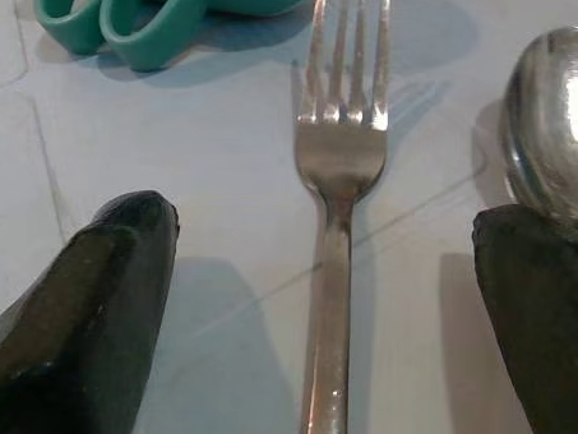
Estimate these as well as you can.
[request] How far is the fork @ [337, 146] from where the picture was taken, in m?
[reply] ~0.128 m
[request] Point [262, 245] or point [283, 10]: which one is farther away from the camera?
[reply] point [283, 10]
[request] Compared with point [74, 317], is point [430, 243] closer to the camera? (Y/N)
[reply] N
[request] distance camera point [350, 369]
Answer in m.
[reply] ~0.098 m
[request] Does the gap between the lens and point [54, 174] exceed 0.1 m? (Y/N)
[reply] Y
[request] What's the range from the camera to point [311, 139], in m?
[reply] ~0.129 m
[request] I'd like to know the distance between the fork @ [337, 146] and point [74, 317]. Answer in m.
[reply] ~0.081 m
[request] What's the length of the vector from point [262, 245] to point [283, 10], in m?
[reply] ~0.096 m
